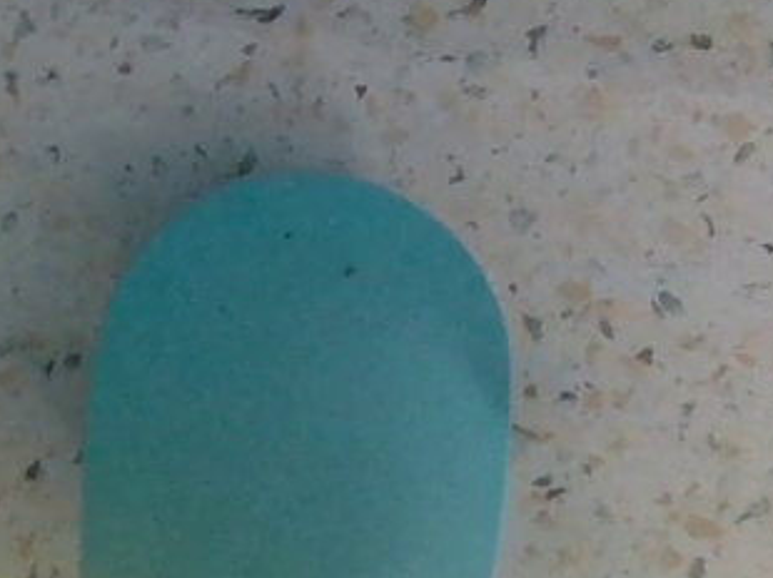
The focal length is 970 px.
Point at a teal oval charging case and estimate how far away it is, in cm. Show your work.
Position in the image: (295, 487)
Endpoints: (85, 463), (503, 490)
Span in the image = √((503 - 85)² + (490 - 463)²) = 419 px
Physical span ≈ 4.0 cm
Depth = focal length × physical span / span in the image = 970 × 4.0 / 419 = 9.3 cm
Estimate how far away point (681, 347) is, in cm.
11.8
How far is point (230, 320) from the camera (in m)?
0.090
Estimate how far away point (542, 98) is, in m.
0.114
